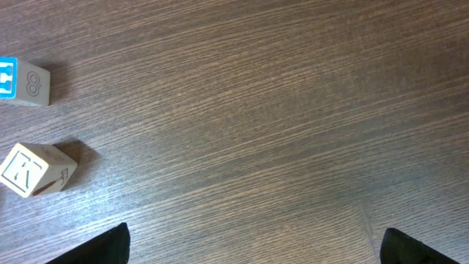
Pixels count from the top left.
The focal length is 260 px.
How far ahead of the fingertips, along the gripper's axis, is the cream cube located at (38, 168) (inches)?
3.5 inches ahead.
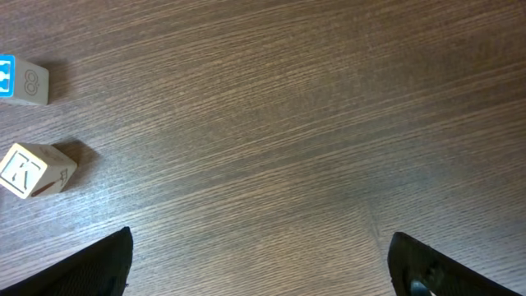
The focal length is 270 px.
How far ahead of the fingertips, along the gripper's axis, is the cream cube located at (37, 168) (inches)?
3.5 inches ahead.
